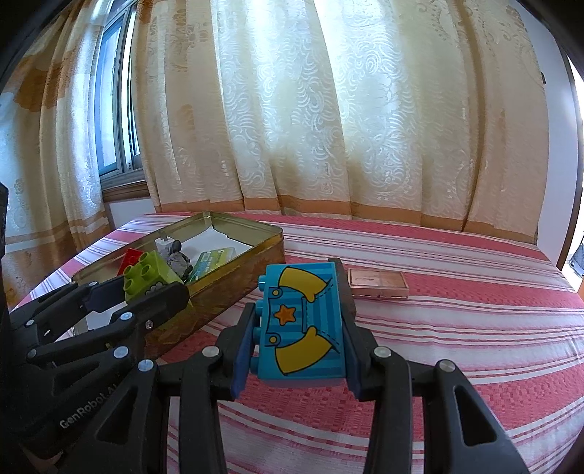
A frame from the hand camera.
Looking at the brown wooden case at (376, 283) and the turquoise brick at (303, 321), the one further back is the brown wooden case.
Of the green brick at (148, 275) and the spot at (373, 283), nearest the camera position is the green brick at (148, 275).
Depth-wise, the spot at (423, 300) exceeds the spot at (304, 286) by 11 centimetres.
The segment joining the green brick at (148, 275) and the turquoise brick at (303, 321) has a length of 9 centimetres.
